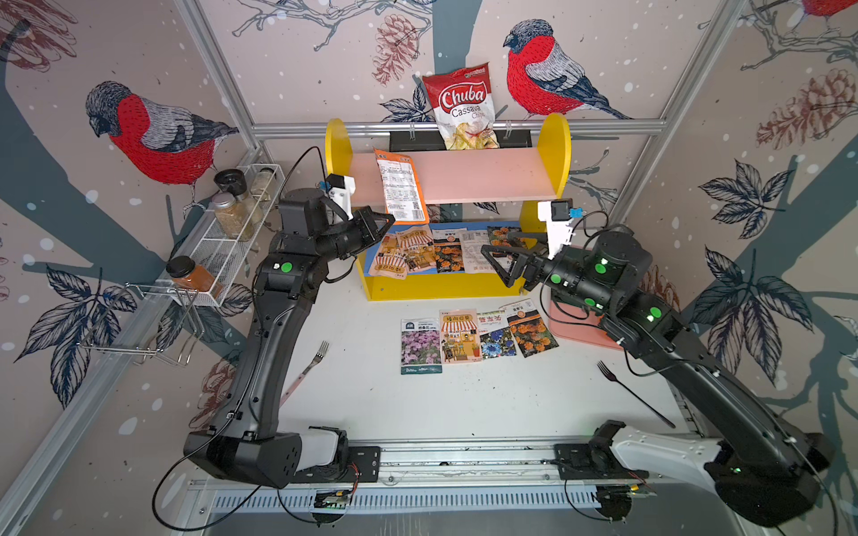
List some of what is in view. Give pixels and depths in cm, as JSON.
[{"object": "silver lid spice jar", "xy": [231, 217], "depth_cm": 72.8}]
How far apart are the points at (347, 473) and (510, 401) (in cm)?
42.1
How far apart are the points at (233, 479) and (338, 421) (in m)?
0.429
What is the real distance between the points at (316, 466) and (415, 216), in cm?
57.1
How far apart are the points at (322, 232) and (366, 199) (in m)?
0.239
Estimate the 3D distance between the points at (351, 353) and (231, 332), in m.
0.325
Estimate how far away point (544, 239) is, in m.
0.581
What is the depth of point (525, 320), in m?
0.997
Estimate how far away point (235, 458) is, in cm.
36.7
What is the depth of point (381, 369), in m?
0.919
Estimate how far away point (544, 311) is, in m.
0.519
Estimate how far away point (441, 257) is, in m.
0.960
